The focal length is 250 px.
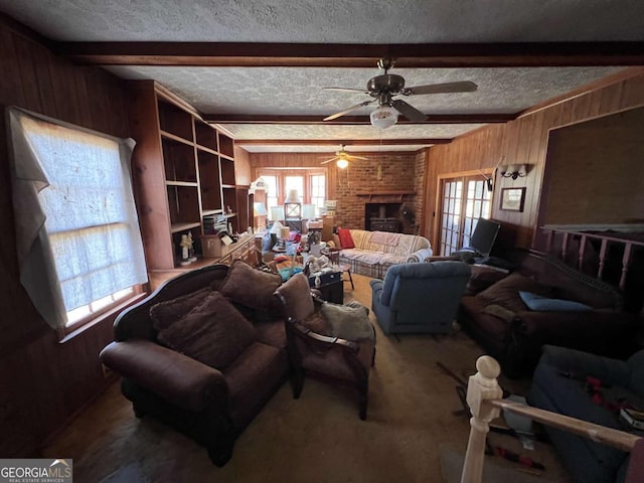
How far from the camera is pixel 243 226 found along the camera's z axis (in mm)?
5016

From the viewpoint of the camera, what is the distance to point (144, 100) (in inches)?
91.5

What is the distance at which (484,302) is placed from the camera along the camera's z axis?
2.78 metres

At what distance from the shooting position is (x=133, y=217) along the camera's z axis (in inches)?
89.5

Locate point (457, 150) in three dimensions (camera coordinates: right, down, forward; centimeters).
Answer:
(254, -171, 478)

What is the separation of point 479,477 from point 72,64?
331 cm

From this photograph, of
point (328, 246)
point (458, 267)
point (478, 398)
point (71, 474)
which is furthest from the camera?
point (328, 246)

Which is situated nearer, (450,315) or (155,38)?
(155,38)

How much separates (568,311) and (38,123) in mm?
4050

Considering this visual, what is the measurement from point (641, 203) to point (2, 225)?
5772mm

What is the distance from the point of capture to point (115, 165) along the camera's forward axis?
215 centimetres

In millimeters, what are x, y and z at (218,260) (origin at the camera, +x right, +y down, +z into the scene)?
(-1227, 221, 3025)

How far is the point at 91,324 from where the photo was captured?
1.94m

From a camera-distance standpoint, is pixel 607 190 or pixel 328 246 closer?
pixel 607 190

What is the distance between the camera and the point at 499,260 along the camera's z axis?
3.40m

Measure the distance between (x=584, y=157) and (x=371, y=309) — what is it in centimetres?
311

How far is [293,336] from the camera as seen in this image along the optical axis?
1945mm

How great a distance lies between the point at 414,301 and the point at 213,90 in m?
2.95

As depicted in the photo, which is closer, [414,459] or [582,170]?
[414,459]

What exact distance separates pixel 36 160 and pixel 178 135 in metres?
1.76

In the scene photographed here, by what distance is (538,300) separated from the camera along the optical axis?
7.57 ft

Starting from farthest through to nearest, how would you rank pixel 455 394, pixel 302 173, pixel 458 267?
pixel 302 173, pixel 458 267, pixel 455 394

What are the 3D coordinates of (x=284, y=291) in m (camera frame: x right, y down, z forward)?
(-0.30, 0.39, 1.99)
